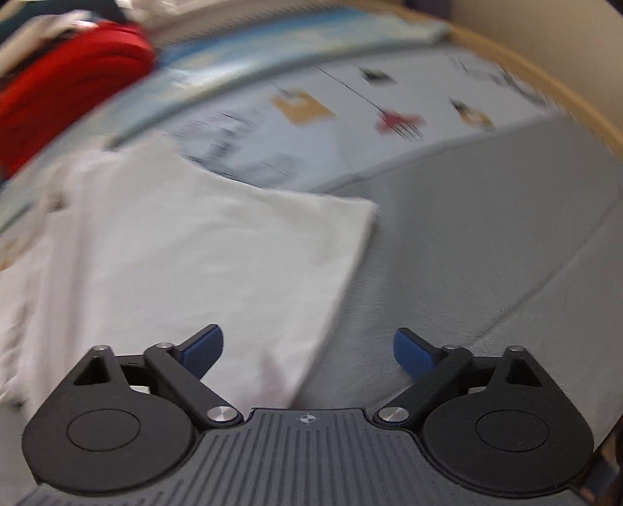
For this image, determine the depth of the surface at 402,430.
2.1 in
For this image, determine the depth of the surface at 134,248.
11.6 in
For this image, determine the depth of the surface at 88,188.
13.3 in
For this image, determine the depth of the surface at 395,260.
9.8 in
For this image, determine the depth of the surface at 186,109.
18.9 in
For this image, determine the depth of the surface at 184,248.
11.2 in
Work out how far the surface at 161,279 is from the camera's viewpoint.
10.4 in
